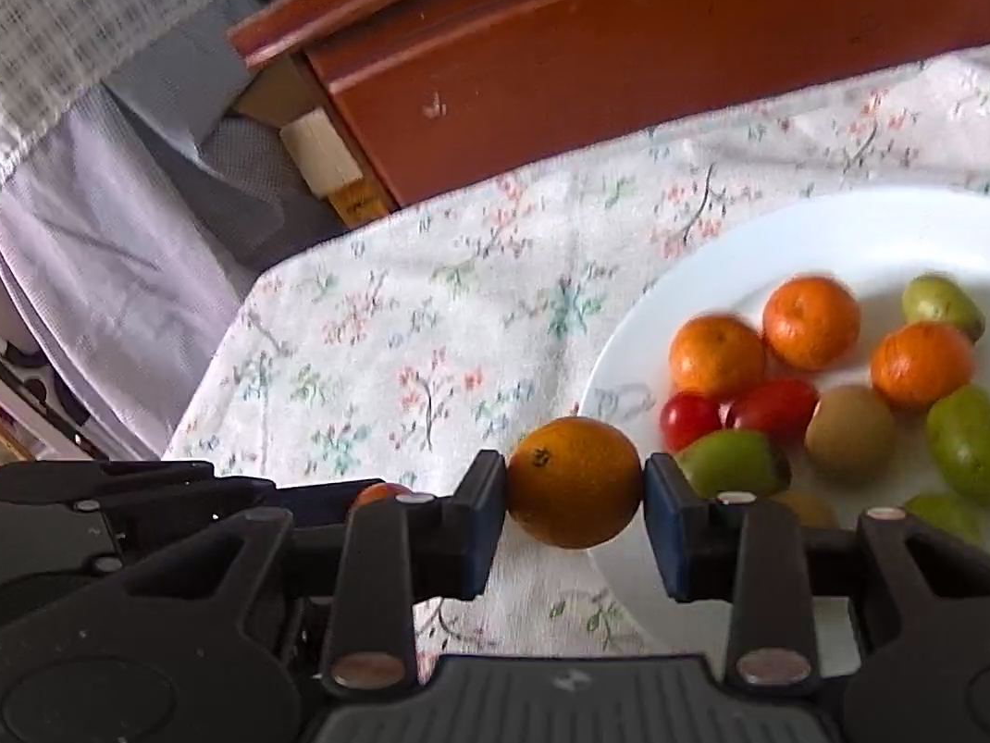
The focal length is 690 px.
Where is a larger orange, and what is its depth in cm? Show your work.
Location: (574, 494)
Edges: (575, 416), (575, 550)
Size in the image = 550 - 416 = 134 px
True size ≈ 2.8 cm
Depth = focal length × true size / size in the image = 690 × 2.8 / 134 = 14.4 cm
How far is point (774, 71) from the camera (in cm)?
33.6
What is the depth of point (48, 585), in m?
0.120
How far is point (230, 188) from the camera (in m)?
0.549
